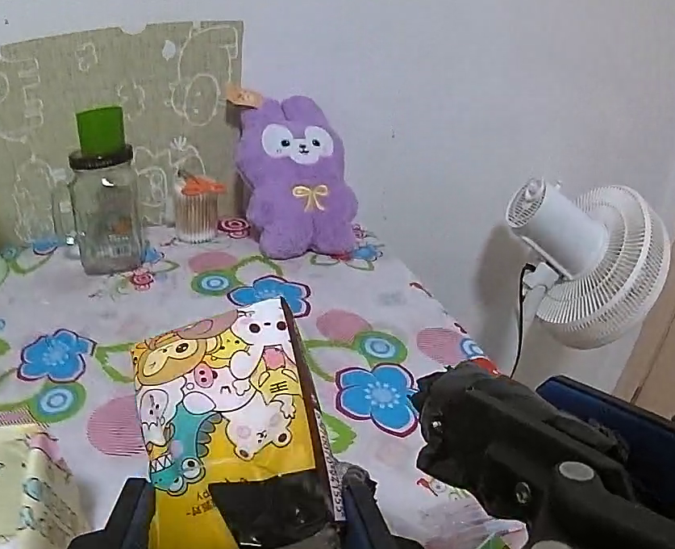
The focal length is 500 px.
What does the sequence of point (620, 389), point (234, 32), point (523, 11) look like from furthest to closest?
point (620, 389) → point (523, 11) → point (234, 32)

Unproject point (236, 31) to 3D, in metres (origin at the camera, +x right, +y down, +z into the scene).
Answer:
(-0.117, -0.327, 0.596)

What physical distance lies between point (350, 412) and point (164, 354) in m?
0.254

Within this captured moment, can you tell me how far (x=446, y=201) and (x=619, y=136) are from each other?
1.516ft

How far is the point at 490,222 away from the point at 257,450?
840mm

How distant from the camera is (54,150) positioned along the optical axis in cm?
57.0

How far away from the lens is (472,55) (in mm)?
725

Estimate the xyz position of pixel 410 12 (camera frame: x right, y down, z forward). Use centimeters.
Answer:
(12.3, -39.0, 66.1)

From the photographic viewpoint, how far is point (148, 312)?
18.17 inches

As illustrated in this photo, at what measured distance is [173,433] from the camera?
0.113m

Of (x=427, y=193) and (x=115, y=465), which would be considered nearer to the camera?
(x=115, y=465)

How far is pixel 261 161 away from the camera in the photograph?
0.591 m

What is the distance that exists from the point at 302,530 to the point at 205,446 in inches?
1.23

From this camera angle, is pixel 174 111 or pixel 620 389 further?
pixel 620 389

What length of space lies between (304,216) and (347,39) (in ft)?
0.930

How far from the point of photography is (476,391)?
12.1 centimetres

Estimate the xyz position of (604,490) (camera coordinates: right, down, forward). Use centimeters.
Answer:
(4.7, 3.3, 7.0)

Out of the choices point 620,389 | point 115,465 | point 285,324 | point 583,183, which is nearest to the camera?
point 285,324

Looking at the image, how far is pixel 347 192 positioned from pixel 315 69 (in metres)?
0.191

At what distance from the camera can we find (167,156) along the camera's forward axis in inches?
25.06

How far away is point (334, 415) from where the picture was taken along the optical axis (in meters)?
0.361

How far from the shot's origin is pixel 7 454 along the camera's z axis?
186mm
